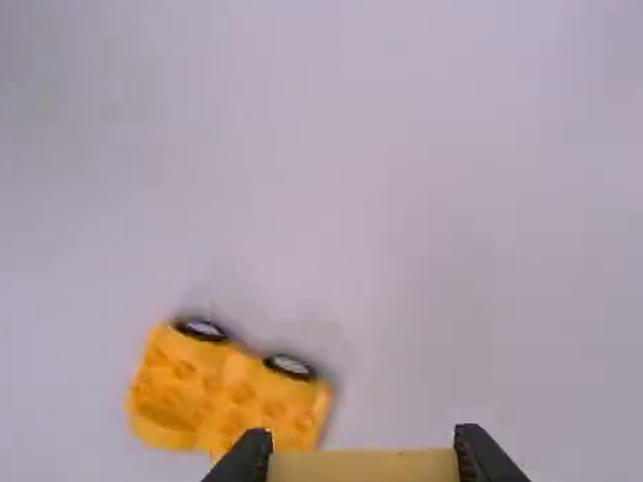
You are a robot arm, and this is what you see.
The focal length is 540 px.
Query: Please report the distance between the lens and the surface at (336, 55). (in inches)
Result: approx. 10.7 in
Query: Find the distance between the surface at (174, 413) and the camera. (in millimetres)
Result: approx. 258 mm
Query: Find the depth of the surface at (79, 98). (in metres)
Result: approx. 0.300 m
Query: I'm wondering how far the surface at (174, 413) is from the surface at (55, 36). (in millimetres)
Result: approx. 211 mm
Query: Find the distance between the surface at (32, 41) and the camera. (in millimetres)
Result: approx. 307 mm
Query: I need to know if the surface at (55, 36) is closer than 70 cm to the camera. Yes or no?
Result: yes
